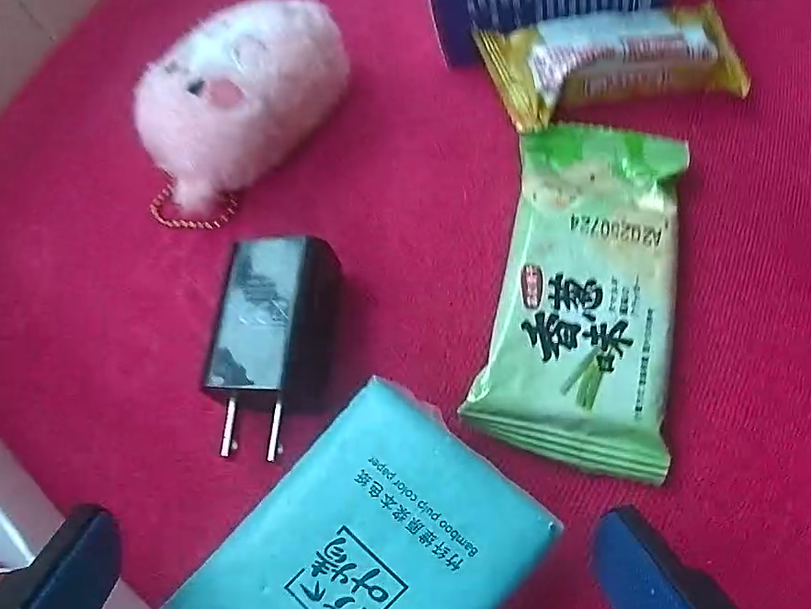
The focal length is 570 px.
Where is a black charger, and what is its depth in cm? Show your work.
Pixel: (273, 318)
Opposite edges: (211, 334), (331, 360)
Size in the image = √((331 − 211)² + (360 − 334)²) = 123 px
True size ≈ 3.1 cm
Depth = focal length × true size ÷ size in the image = 570 × 3.1 ÷ 123 = 14.4 cm
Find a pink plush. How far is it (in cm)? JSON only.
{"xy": [241, 84], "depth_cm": 14.9}
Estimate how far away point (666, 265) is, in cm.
12.3
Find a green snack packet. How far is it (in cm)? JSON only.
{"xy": [590, 300], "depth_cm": 12.5}
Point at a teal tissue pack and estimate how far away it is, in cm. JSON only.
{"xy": [356, 585], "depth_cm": 10.1}
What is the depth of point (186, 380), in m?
0.160
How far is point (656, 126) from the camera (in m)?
0.150
